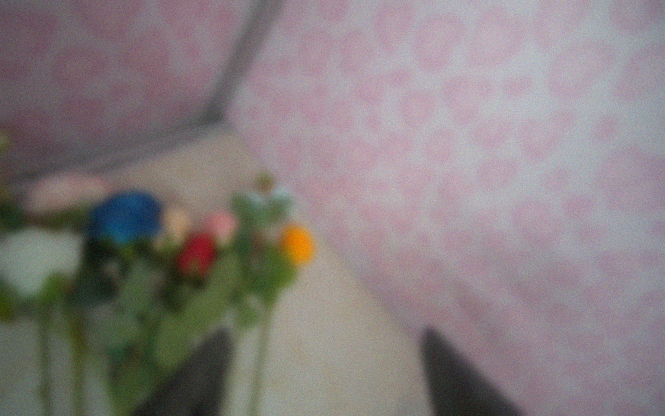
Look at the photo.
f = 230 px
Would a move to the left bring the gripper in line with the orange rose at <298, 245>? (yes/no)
Yes
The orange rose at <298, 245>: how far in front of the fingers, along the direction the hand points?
0.310 meters
